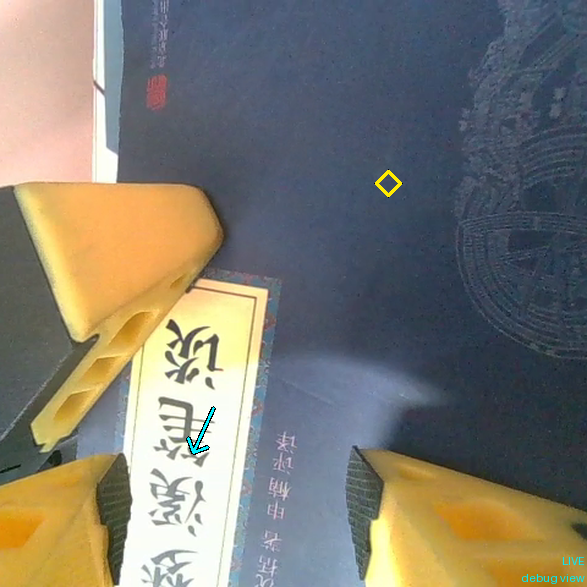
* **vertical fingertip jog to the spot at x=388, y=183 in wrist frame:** 52 millimeters up
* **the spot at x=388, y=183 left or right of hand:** Right
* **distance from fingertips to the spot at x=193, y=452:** 20 millimeters
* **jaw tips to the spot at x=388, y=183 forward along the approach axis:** 19 millimeters
